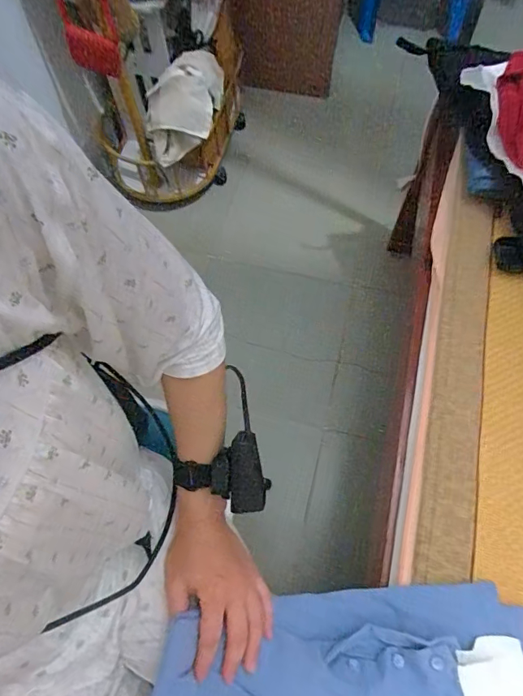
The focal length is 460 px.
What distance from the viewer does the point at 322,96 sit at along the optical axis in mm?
1241

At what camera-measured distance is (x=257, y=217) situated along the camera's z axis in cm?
133.9

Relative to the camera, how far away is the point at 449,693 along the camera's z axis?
0.416 m

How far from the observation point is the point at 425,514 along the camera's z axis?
0.515 metres

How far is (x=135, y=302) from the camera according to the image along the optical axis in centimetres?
30.2

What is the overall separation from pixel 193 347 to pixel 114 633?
285 millimetres

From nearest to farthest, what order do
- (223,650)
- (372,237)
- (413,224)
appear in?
(223,650) < (413,224) < (372,237)

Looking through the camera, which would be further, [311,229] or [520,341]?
[311,229]

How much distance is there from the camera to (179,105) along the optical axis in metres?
1.051

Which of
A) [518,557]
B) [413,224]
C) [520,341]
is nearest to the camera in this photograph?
[518,557]

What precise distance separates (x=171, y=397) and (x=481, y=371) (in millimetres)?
401

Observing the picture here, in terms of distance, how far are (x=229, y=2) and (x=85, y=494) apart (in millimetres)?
1294

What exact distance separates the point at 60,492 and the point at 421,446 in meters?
0.438

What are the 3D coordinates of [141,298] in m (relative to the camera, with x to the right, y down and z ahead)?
(-0.080, -0.033, 0.304)

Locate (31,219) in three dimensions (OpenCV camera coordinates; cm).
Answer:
(-10.0, -5.6, 19.9)

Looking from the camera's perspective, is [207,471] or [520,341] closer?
[207,471]

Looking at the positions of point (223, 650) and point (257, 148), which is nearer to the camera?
point (223, 650)

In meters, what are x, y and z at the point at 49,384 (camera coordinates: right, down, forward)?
(-0.111, 0.019, 0.240)

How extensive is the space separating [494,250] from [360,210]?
0.709 meters

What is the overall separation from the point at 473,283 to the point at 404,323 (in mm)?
464

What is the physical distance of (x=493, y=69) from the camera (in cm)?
72.8

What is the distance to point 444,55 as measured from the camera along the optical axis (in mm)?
745

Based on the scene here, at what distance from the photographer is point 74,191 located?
21.4 cm
